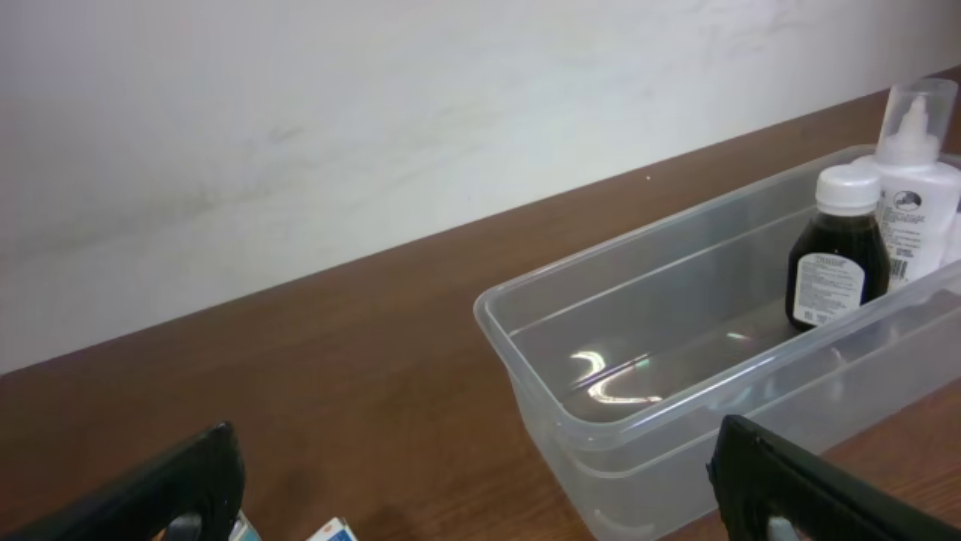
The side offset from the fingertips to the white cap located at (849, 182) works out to 0.211 meters right.
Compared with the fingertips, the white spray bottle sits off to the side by 0.271 meters right.
